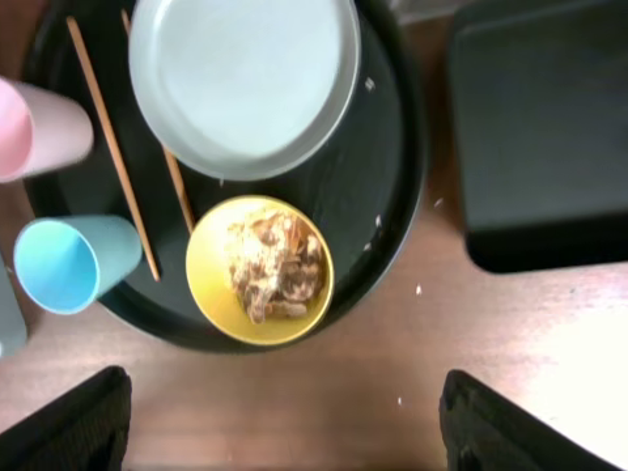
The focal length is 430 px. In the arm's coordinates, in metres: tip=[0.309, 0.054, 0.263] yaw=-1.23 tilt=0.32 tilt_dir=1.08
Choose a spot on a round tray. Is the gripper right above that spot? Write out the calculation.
Round tray: pixel (355, 187)
Where the gripper would land: (355, 215)
Offset right in the image ~ 0.000 m
Offset up in the image ~ 0.023 m
Image right, in the arm's axes = (cos(yaw), sin(yaw)) = (cos(-1.23), sin(-1.23)) = (0.334, -0.942)
Image up, in the arm's axes = (-sin(yaw), cos(yaw)) = (0.942, 0.334)
Move = offset right * image right + offset up * image up = 0.000 * (0.334, -0.942) + 0.023 * (0.942, 0.334) = (0.022, 0.008) m
New position = tip + move = (0.309, 0.054) + (0.022, 0.008) = (0.331, 0.062) m
Distance to move = sqrt(0.022**2 + 0.008**2) = 0.023 m
Lined up (within 0.02 m)? 0.023 >= 0.02, so no
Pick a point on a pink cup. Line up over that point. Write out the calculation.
Pink cup: pixel (20, 128)
Where the gripper would land: (355, 215)
Offset right in the image ~ -0.279 m
Offset up in the image ~ 0.071 m
Image right, in the arm's axes = (cos(yaw), sin(yaw)) = (cos(-1.23), sin(-1.23)) = (0.334, -0.942)
Image up, in the arm's axes = (-sin(yaw), cos(yaw)) = (0.942, 0.334)
Move = offset right * image right + offset up * image up = -0.279 * (0.334, -0.942) + 0.071 * (0.942, 0.334) = (-0.026, 0.287) m
New position = tip + move = (0.309, 0.054) + (-0.026, 0.287) = (0.283, 0.341) m
Distance to move = sqrt((-0.026)**2 + 0.287**2) = 0.288 m
Lined up already (within 0.02 m)? 0.288 >= 0.02, so no
